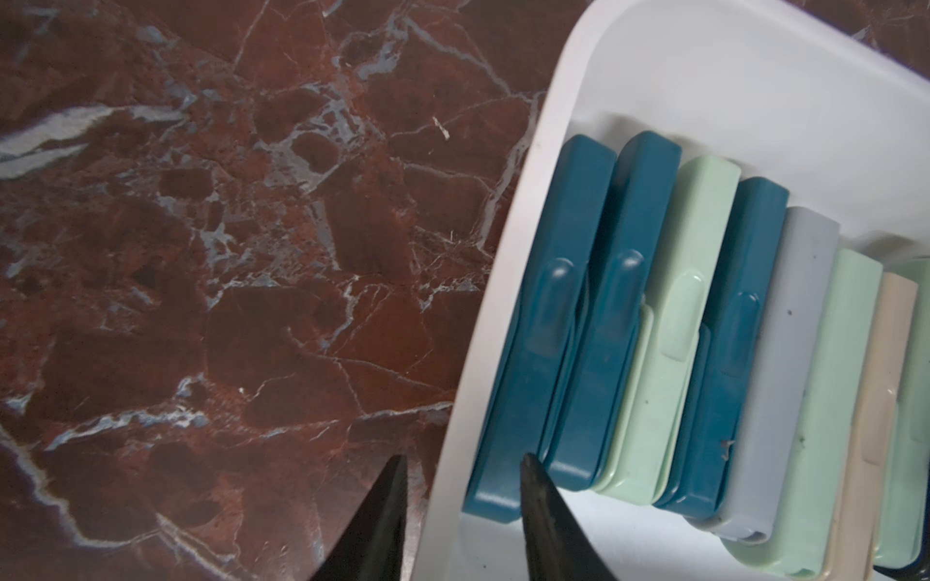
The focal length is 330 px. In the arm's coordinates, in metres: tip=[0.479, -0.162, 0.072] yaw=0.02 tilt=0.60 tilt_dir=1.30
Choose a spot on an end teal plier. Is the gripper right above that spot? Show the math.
End teal plier: at (544, 353)
Where the gripper would land: (463, 472)
Gap right in the image ≈ 0.034 m
Gap up in the image ≈ 0.030 m
Image right, in the arm's axes = (cos(yaw), sin(yaw)) = (cos(0.02), sin(0.02)) = (1.000, 0.020)
Image up, in the arm's axes = (-sin(yaw), cos(yaw)) = (-0.020, 1.000)
Move = gap right × image right + gap up × image up = 0.034 × (1.000, 0.020) + 0.030 × (-0.020, 1.000) = (0.033, 0.031) m
Target = tip + move = (0.479, -0.162) + (0.033, 0.031) = (0.512, -0.131) m
Length of the move = √(0.033² + 0.031²) = 0.045 m
Lined up (within 0.02 m)? 0.045 ≥ 0.02, so no
